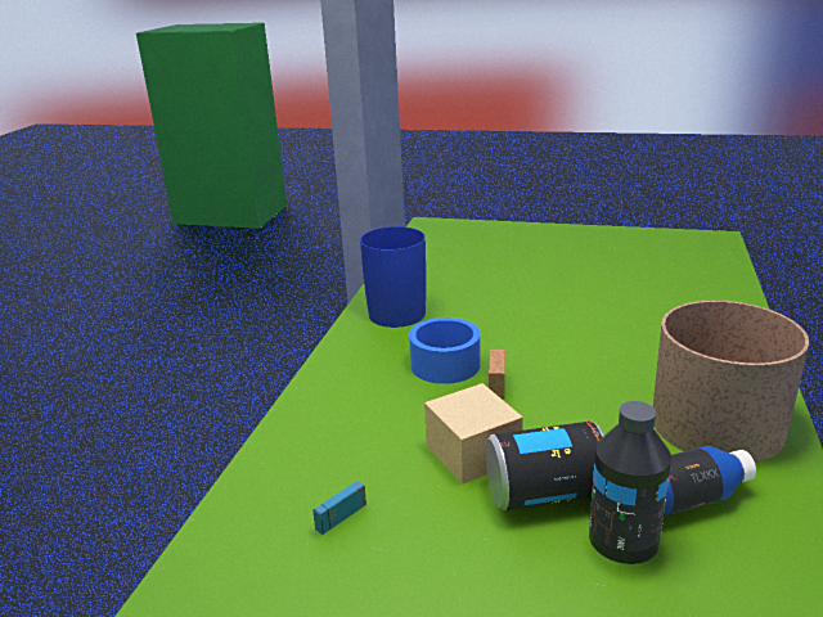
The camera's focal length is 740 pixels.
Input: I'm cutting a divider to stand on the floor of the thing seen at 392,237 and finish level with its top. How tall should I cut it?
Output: Approx. 12 cm
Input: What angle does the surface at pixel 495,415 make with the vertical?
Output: Approx. 90°
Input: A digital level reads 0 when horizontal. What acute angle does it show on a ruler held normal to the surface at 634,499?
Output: Approx. 0°
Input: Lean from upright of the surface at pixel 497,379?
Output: Approx. 2°
